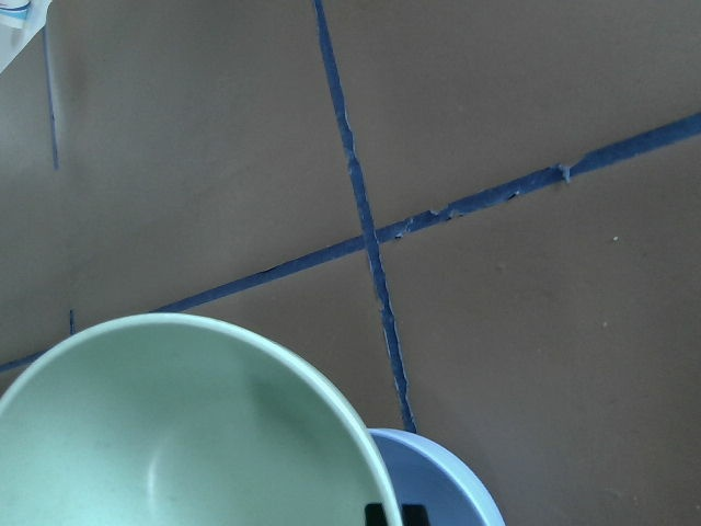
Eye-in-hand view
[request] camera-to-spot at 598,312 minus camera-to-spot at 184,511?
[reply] 6.8 centimeters
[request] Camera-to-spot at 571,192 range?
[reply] 27.2 centimeters
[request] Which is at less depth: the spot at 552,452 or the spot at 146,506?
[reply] The spot at 146,506
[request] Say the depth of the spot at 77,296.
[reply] 56.4 centimeters
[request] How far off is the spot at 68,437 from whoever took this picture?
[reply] 18.2 centimeters
